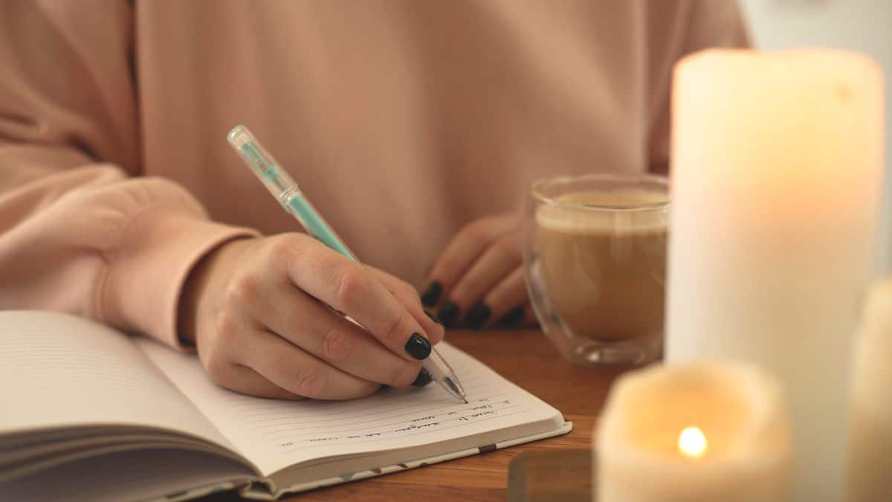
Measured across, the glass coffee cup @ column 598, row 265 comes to 3.3 inches.
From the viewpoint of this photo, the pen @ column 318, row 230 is 22.2 inches away.
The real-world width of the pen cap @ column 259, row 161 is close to 0.4 inches.
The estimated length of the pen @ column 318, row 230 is 6.1 inches.
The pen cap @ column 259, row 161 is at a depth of 22.1 inches.
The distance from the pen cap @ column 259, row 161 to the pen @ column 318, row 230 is 1.5 inches.
